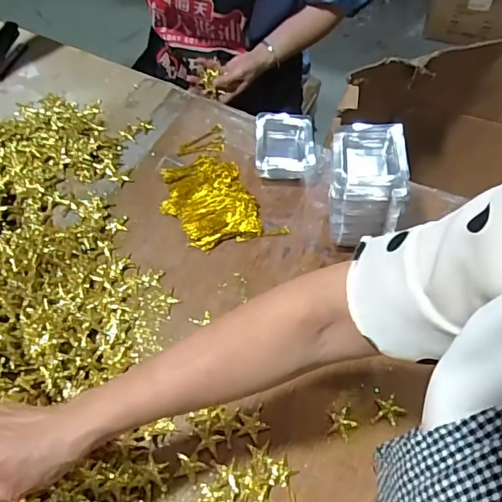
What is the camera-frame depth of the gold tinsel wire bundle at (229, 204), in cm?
67.7
